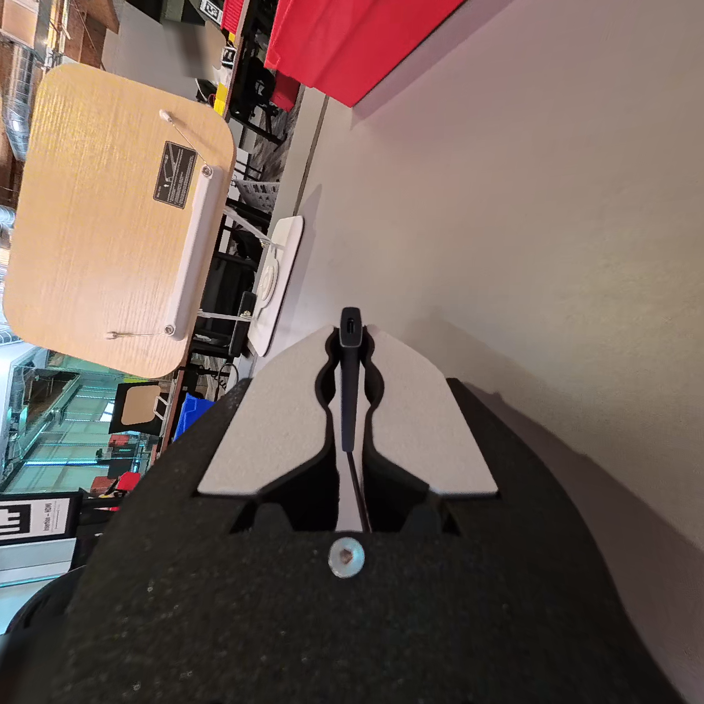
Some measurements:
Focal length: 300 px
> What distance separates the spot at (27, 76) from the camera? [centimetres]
Along the camera's viewing axis, the spot at (27, 76) is 345.9 centimetres out.
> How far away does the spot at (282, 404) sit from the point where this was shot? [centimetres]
The spot at (282, 404) has a depth from the camera of 8.5 centimetres.
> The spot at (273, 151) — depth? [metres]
The z-distance from the camera to the spot at (273, 151) is 4.226 metres.
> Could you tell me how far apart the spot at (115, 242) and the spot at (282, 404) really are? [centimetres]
A string stretched from the spot at (115, 242) to the spot at (282, 404) would measure 42.1 centimetres.
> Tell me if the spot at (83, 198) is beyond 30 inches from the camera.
No
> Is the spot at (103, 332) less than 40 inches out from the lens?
Yes
